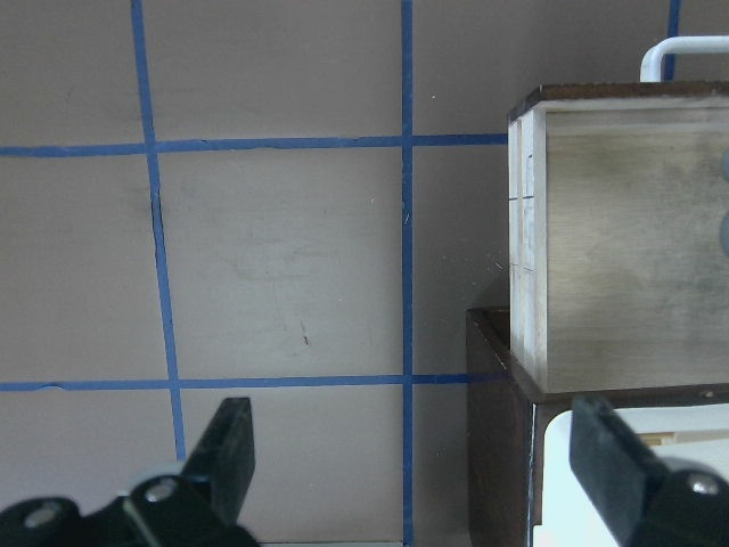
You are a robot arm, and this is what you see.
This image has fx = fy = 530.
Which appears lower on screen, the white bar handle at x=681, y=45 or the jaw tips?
the jaw tips
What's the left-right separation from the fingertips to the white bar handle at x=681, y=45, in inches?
7.3 inches right
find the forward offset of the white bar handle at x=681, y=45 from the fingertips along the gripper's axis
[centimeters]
22.5 centimeters
